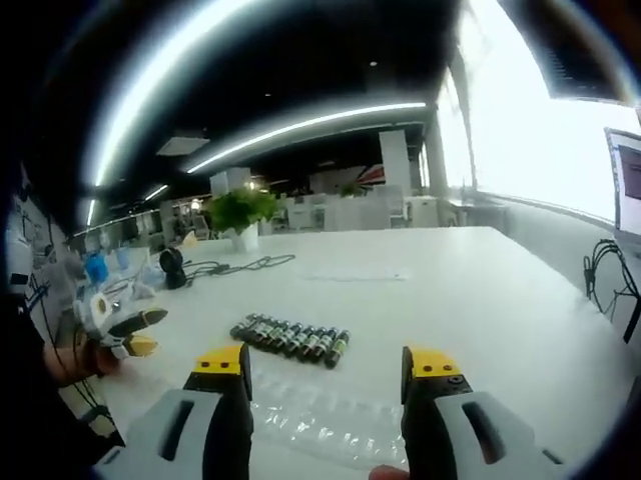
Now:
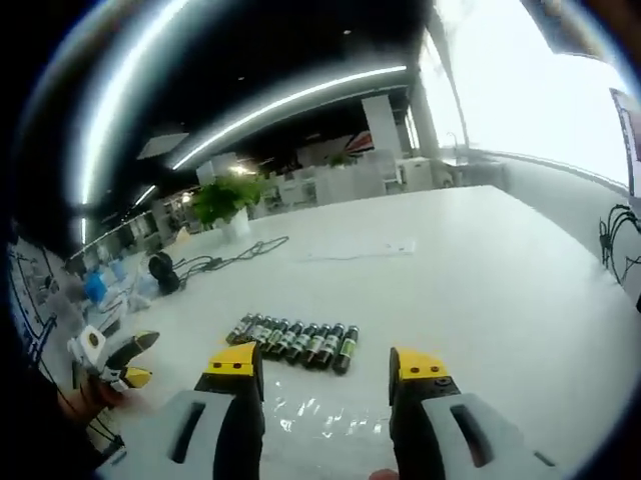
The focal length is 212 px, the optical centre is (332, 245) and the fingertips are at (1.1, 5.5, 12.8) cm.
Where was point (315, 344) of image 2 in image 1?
[312, 341]
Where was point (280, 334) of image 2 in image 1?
[281, 331]
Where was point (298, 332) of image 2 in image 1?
[298, 331]
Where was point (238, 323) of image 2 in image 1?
[243, 319]
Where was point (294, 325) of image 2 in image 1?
[294, 326]
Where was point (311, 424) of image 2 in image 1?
[302, 408]
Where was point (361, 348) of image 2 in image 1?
[350, 349]
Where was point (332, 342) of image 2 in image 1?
[325, 341]
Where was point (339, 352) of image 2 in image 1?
[331, 349]
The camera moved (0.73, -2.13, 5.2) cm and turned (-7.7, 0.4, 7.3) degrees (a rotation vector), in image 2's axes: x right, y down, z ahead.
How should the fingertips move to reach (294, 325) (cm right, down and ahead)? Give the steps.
Same point in image 1: (294, 326)
Lens distortion: small
With the camera's turn undone = (294, 326) rotated by (7.7, -0.4, -7.3) degrees = (303, 299)
Parallax in y = 299 − 325 = -26 px
Pixels from centre = 299 − 245 = 54 px
Depth = (focal length × move down − pixels from centre × move ahead) ÷ parallax = (212 × (-2.13) − 54 × 5.2) ÷ (-26) = (-451.56 − 280.8) ÷ (-26) = -732.36 ÷ (-26) = 28.2 cm
Right of the camera ≈ -5.3 cm
Down from the camera ≈ 11.3 cm
Offset = (right, down, depth) − fingertips = (-5.3, 11.3, 28.2) − (1.1, 5.5, 12.8) = (-6.4, 5.8, 15.4) cm
Between the fingers? no
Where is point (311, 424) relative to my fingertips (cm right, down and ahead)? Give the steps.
Same point in image 1: (302, 408)
Lens distortion: too large to triangulate
Estimated depth ≈ 15.7 cm
Right of the camera ≈ -2.1 cm
Down from the camera ≈ 18.1 cm
Offset = (right, down, depth) − fingertips = (-2.1, 18.1, 15.7) − (1.1, 5.5, 12.8) = (-3.2, 12.6, 2.9) cm
Between the fingers? no
